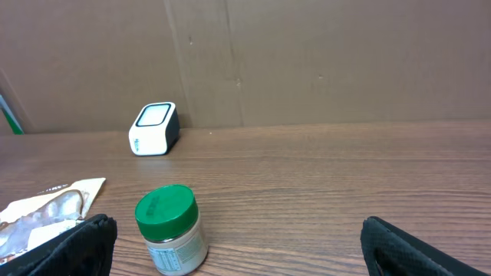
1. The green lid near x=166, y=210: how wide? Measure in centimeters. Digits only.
6.1
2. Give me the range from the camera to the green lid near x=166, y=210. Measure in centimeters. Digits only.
26.4
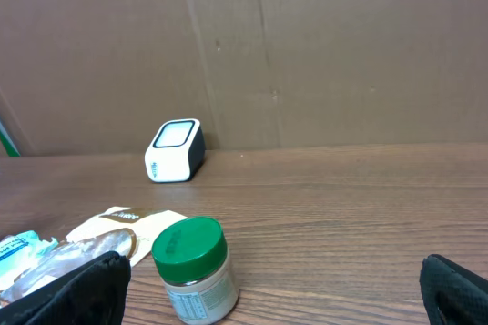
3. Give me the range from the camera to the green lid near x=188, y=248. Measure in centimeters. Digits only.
26.3
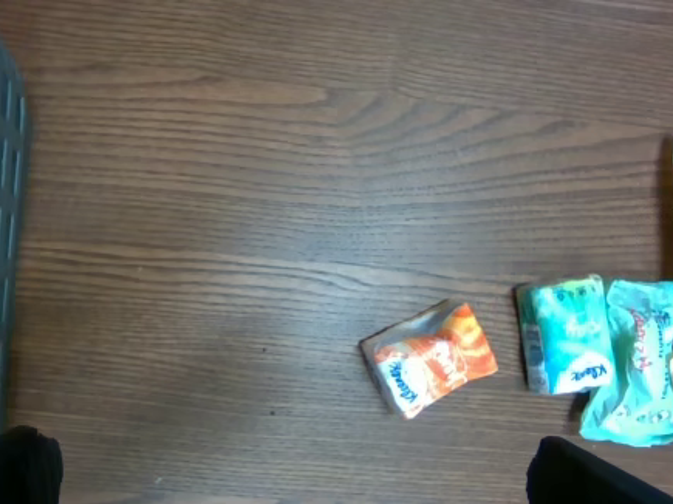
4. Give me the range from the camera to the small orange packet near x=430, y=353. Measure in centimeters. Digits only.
31.7
